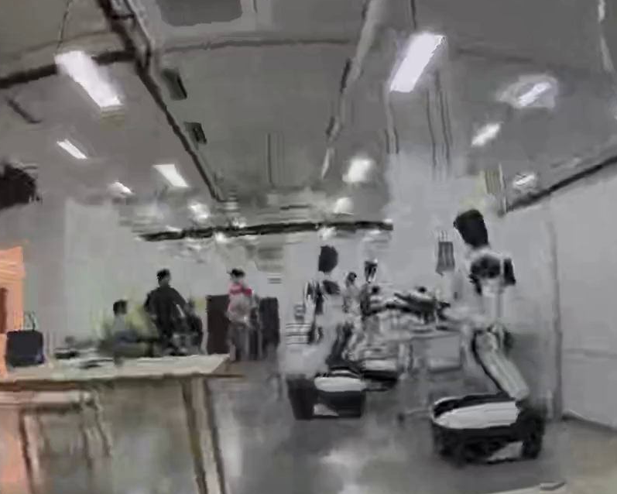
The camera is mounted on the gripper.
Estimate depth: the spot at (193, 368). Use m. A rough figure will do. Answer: Close to 1.9 m.
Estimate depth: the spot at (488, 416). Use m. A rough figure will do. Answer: Close to 2.3 m.
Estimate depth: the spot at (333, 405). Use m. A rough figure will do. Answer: Close to 3.6 m.
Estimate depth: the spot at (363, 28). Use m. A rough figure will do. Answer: Close to 4.8 m.
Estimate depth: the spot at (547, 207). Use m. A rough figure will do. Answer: Close to 3.3 m.
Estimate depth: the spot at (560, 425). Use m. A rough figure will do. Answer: Close to 2.8 m.
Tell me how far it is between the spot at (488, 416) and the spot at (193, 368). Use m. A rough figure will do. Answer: Close to 1.7 m.
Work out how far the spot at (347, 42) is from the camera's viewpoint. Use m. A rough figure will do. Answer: Around 6.3 m.
